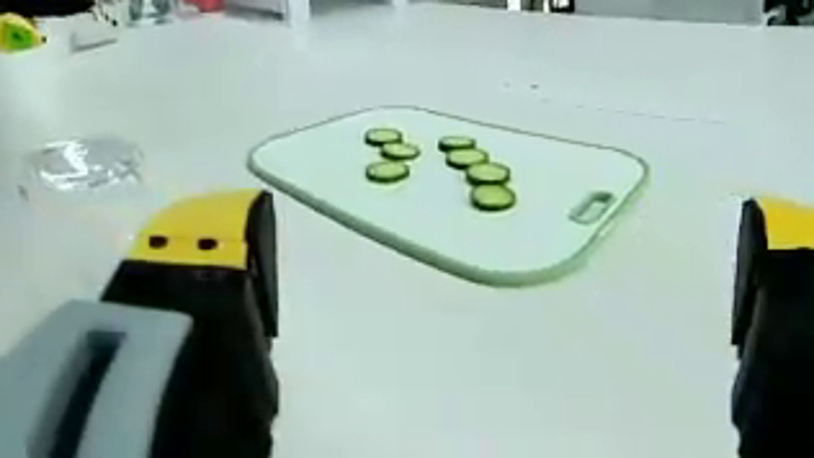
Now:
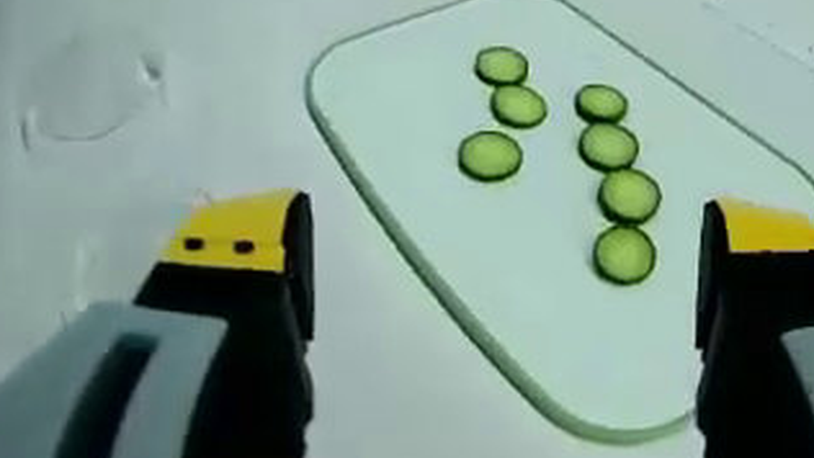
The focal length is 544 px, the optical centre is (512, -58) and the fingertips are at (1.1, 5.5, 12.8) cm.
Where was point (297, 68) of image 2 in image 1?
[239, 155]
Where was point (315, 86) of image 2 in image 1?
[256, 159]
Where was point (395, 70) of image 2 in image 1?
[310, 147]
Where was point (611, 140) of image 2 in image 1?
[468, 154]
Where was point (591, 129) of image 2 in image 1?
[452, 152]
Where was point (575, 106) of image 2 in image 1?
[439, 146]
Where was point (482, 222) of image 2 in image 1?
[391, 198]
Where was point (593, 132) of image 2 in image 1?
[454, 153]
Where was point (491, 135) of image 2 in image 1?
[386, 163]
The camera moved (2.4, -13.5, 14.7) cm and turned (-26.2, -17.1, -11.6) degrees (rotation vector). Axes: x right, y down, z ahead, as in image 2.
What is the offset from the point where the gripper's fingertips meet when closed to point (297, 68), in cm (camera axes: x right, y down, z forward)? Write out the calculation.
Same point in image 1: (239, 155)
Lens distortion: too large to triangulate
Estimated depth ≈ 31.5 cm
Right of the camera ≈ -13.5 cm
Down from the camera ≈ 7.9 cm
From the fingertips = (right, down, depth) − fingertips = (-13.5, 7.9, 31.5) − (1.1, 5.5, 12.8) = (-14.6, 2.4, 18.7) cm
Between the fingers? no
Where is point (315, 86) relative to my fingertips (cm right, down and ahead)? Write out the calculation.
Same point in image 1: (256, 159)
Lens distortion: too large to triangulate
Estimated depth ≈ 29.8 cm
Right of the camera ≈ -11.6 cm
Down from the camera ≈ 8.5 cm
From the fingertips = (right, down, depth) − fingertips = (-11.6, 8.5, 29.8) − (1.1, 5.5, 12.8) = (-12.7, 3.0, 17.0) cm
Between the fingers? no
